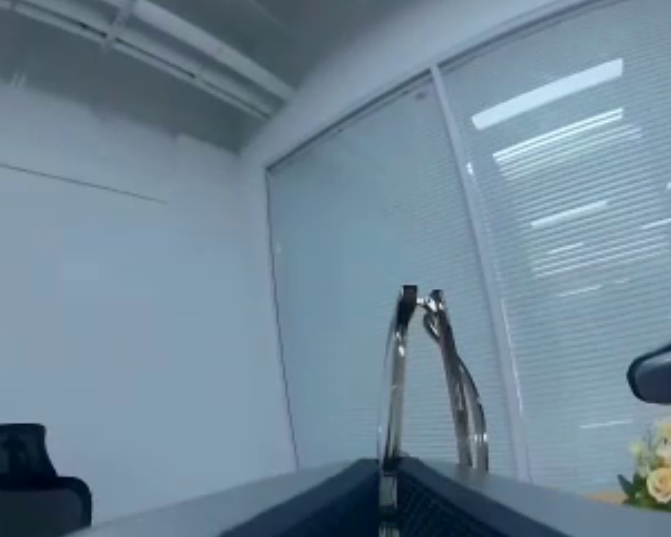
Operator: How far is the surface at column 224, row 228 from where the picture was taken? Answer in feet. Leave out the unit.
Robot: 6.6
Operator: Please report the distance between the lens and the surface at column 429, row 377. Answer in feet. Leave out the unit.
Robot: 3.9
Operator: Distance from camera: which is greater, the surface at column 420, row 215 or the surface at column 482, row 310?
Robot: surface at column 420, row 215
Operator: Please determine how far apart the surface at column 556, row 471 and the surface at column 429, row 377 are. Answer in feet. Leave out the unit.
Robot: 1.8
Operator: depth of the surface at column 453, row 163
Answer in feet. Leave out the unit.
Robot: 4.1
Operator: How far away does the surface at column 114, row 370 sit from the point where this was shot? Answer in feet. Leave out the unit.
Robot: 4.4
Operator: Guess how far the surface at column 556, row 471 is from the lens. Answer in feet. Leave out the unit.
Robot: 2.8
